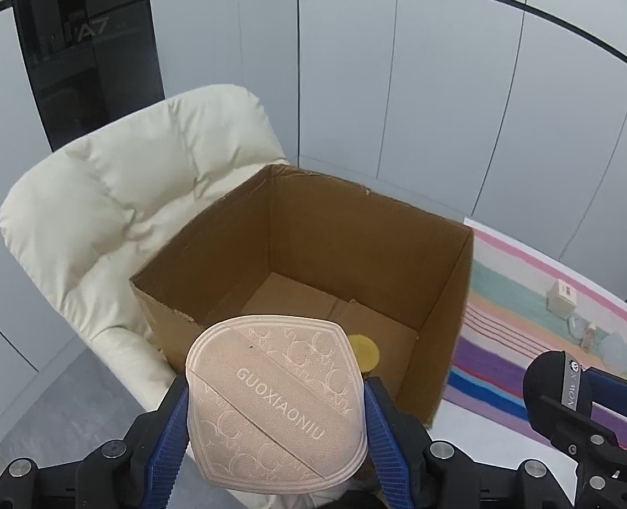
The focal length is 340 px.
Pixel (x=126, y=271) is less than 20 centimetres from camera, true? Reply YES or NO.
NO

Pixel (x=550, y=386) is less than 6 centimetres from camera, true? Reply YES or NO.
NO

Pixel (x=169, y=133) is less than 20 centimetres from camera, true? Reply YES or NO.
NO

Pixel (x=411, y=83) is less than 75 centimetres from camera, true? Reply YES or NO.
NO

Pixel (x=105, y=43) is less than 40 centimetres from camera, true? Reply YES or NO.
NO

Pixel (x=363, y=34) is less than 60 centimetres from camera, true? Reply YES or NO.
NO

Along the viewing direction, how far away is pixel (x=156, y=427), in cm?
7.3 centimetres

